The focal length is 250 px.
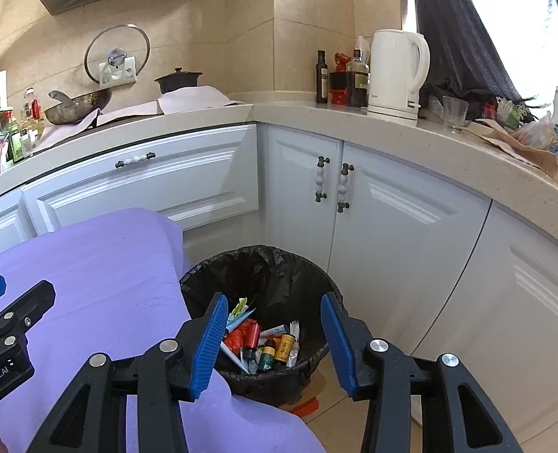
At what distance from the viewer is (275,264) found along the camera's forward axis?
18.18 inches

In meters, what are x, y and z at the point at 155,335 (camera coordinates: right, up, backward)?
(-0.123, -0.107, -0.207)

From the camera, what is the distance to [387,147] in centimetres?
39.1

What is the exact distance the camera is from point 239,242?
96.9cm

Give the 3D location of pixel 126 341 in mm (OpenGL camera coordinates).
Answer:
(-156, -115, -197)

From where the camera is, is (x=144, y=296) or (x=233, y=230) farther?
(x=233, y=230)

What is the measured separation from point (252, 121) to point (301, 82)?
299mm

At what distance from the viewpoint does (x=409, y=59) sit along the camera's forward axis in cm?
46.2

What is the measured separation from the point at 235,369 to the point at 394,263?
0.377 m

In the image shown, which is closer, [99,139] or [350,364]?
[350,364]

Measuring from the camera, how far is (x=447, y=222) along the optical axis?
0.351 m

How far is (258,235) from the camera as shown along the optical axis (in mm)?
999

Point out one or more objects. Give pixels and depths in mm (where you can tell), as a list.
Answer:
- black bag [270, 260]: 466 mm
- white kettle [397, 75]: 502 mm
- beige counter [354, 117]: 426 mm
- glass [455, 113]

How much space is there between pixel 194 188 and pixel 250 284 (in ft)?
1.296

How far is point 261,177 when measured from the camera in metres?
0.872

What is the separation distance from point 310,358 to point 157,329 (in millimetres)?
178

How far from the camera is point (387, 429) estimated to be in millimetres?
40
